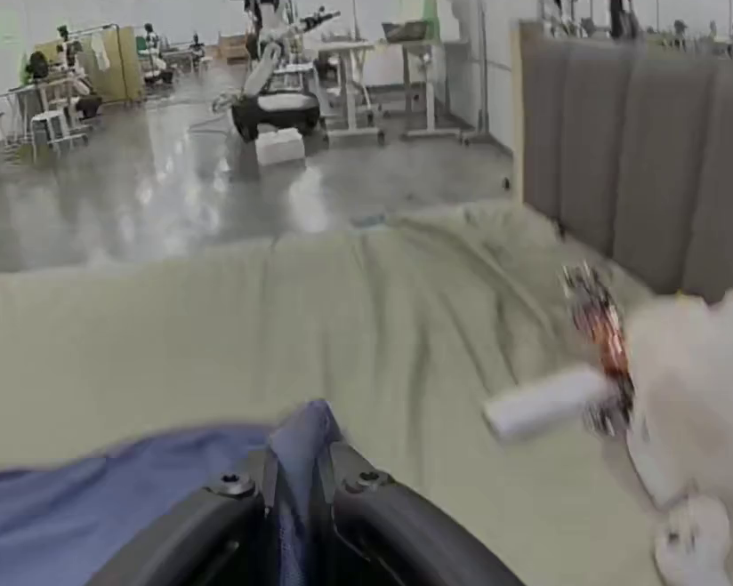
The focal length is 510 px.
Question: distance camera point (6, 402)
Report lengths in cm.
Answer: 55.1 centimeters

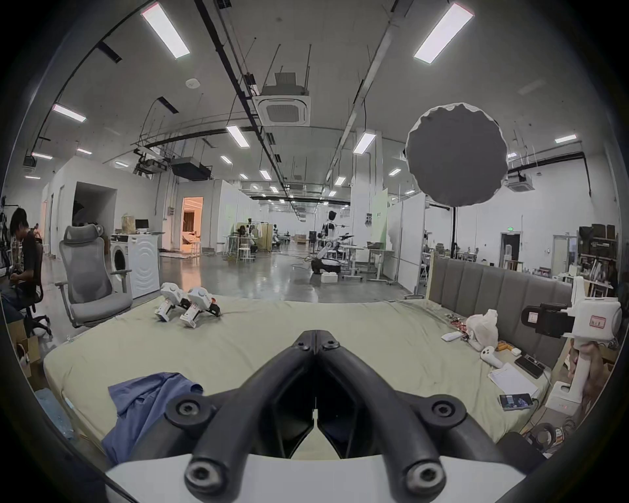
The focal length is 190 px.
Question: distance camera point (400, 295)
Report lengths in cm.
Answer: 290.7 centimeters

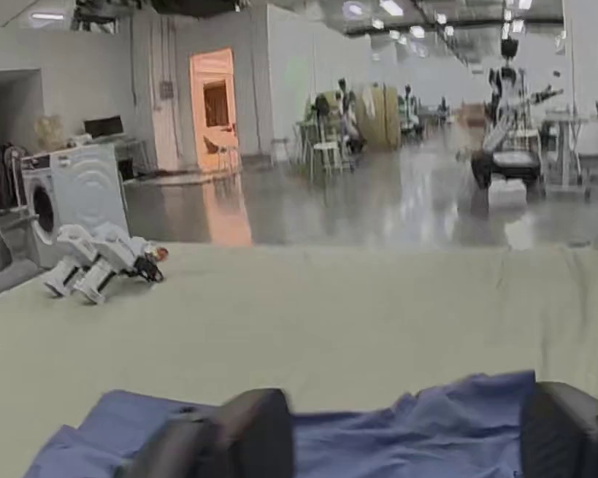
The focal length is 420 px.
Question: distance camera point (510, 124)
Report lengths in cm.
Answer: 360.7 centimeters

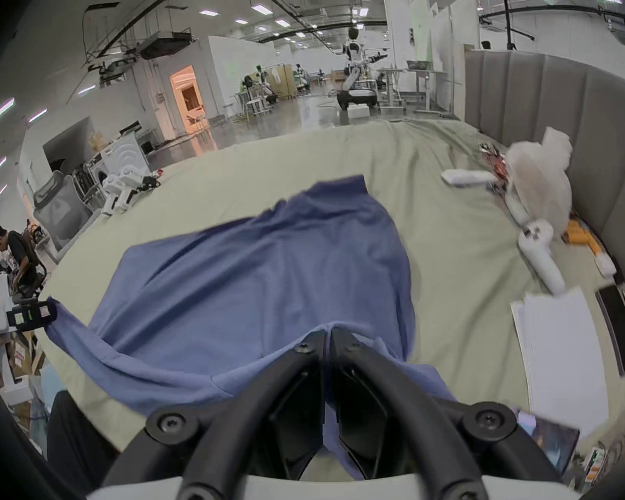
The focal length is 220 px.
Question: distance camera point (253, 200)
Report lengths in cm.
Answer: 51.0 centimeters

